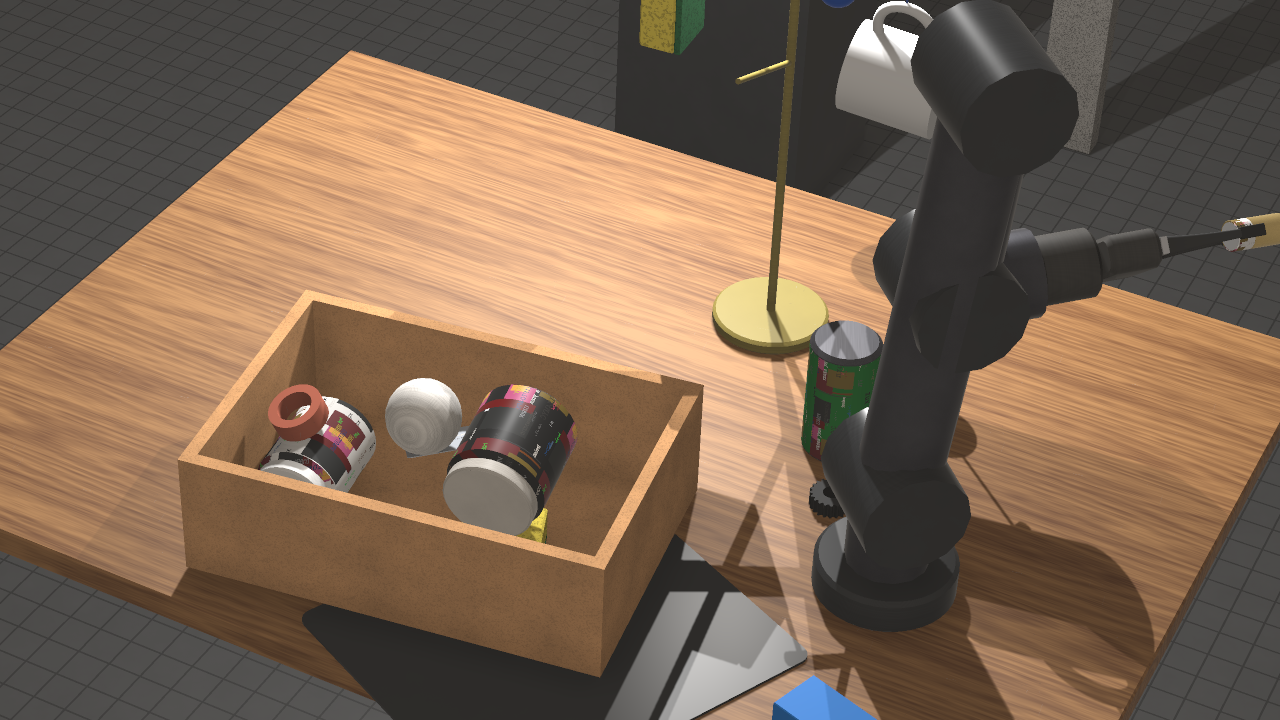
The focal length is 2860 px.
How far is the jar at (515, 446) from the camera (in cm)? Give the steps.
Physical span ≈ 12.7 cm
Edge pixels: (476, 525), (543, 391)
Span in the image = √((543 − 476)² + (525 − 391)²) = 150 px
Distance = focal length × physical span / span in the image = 2860 × 12.7 / 150 = 242.1 cm
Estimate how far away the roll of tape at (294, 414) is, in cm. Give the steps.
Physical span ≈ 4.8 cm
Edge pixels: (274, 427), (322, 398)
Span in the image = √((322 − 274)² + (427 − 398)²) = 56 px
Distance = focal length × physical span / span in the image = 2860 × 4.8 / 56 = 245.1 cm
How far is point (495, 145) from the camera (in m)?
3.015
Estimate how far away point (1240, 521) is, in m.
3.820
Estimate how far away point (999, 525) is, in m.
2.556
